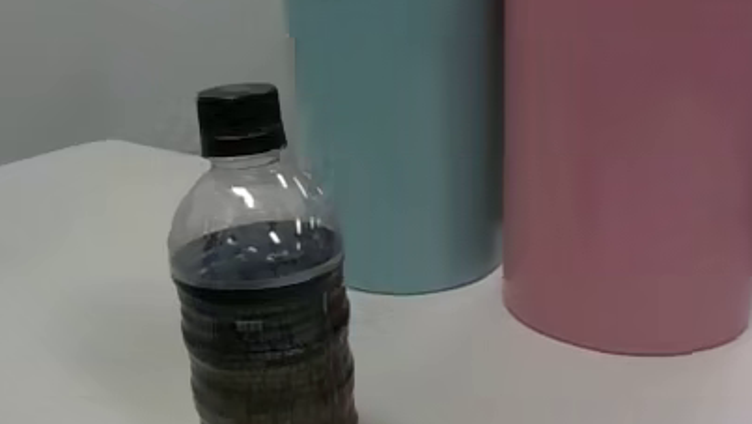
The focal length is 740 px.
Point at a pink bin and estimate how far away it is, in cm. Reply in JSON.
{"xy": [629, 178], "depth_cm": 38.0}
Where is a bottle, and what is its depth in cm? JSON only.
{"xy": [256, 266], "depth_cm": 25.9}
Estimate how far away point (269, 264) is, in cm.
25.9
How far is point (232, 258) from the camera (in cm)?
25.9
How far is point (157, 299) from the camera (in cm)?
54.2
